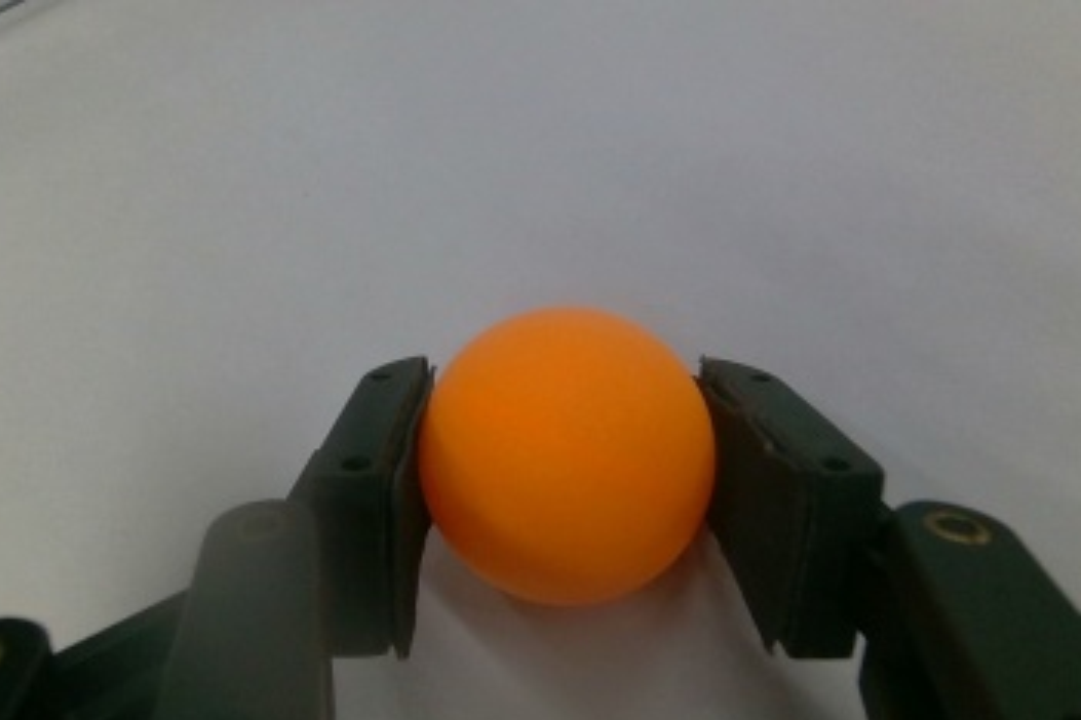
Query: how wide the orange ball near (565, 438) is, in millimeters? Tell me briefly.
Result: 34 millimetres or so.
